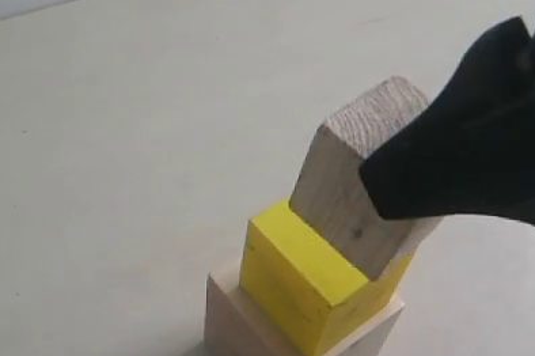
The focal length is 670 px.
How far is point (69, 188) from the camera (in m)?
0.480
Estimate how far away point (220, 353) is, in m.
0.414
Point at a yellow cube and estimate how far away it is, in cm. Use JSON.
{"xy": [307, 288], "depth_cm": 30.6}
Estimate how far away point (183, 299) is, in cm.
44.4
